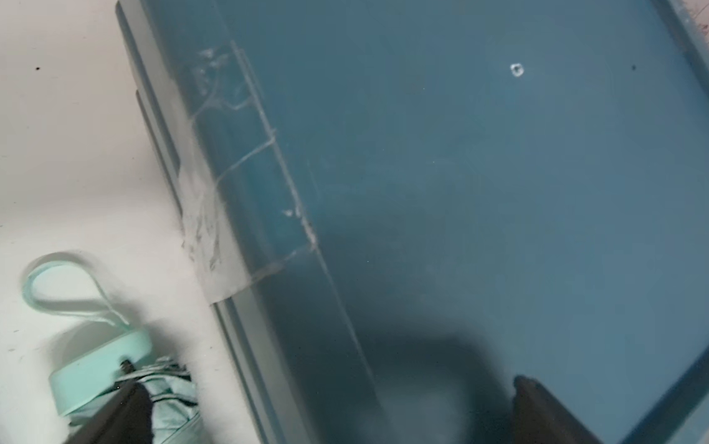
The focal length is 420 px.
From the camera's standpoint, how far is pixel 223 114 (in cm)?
8.6

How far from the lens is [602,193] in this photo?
13.0 cm

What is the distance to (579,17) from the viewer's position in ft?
0.46

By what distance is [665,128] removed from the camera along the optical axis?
0.15m

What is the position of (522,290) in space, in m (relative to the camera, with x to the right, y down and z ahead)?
(0.043, 0.015, 0.112)

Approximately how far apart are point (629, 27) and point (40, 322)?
0.34 metres

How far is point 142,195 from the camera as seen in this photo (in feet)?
0.94

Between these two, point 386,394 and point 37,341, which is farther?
point 37,341

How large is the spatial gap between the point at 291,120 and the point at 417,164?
3.4 cm

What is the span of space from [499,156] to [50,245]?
0.28m

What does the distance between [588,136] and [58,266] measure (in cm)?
29.7

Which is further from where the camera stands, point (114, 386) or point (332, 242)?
point (114, 386)

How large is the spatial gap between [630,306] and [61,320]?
0.29m

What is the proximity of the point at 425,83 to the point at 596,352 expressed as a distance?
0.264 feet

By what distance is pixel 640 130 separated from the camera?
0.14 meters

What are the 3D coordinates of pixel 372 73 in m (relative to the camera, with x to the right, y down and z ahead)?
(0.005, -0.037, 0.106)

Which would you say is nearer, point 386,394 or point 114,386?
point 386,394

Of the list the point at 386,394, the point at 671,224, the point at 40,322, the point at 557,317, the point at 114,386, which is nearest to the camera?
the point at 386,394

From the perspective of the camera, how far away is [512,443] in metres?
0.10

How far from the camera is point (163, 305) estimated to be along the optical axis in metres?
0.28

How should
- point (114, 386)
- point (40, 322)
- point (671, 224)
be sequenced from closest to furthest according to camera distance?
point (671, 224)
point (114, 386)
point (40, 322)

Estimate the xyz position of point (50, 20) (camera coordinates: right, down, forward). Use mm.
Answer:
(-222, -138, 282)

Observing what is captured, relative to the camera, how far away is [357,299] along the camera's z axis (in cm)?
9.3
